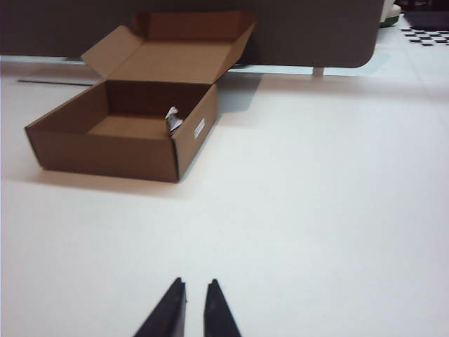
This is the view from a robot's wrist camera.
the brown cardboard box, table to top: 12.0 centimetres
